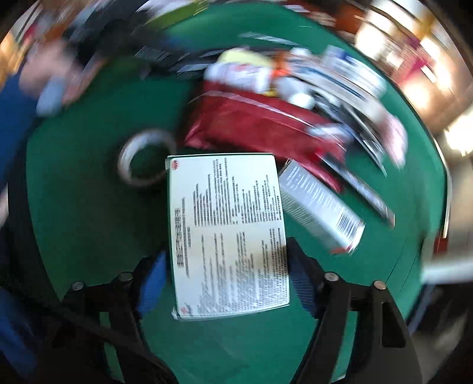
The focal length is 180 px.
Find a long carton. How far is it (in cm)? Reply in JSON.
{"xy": [319, 213], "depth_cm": 12.8}
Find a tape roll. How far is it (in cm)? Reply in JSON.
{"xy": [145, 159], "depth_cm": 16.6}
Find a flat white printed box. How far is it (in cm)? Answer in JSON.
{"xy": [227, 230], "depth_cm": 10.5}
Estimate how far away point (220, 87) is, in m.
0.165
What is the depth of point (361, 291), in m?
0.062
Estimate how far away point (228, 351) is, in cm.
11.9
